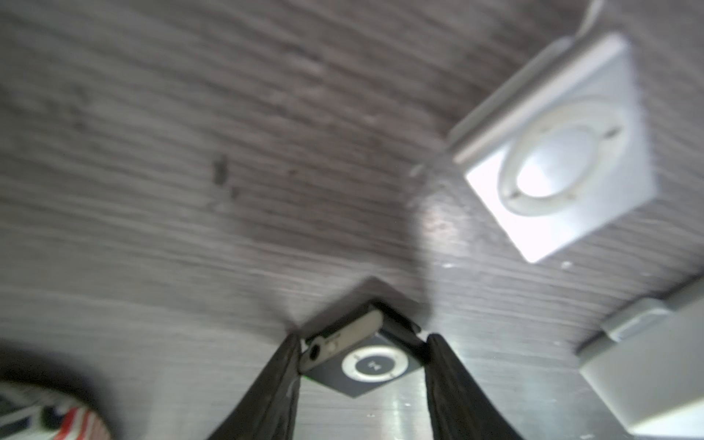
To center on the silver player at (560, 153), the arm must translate right.
